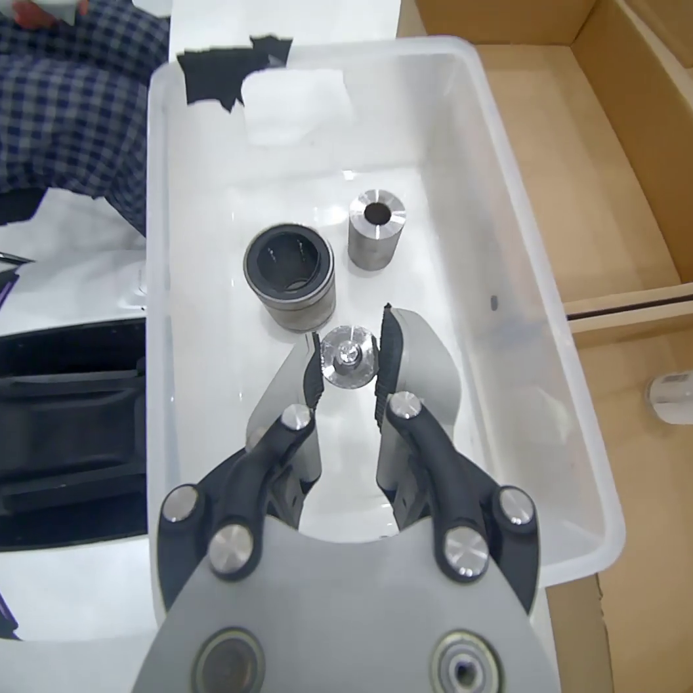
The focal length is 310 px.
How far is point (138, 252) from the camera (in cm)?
52.3
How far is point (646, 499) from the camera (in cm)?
21.6
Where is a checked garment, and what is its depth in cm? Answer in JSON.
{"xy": [45, 86], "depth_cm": 35.1}
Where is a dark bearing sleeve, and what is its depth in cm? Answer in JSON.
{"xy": [289, 275], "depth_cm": 22.7}
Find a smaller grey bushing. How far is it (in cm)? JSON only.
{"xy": [377, 226], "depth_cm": 20.6}
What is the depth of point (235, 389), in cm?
22.8
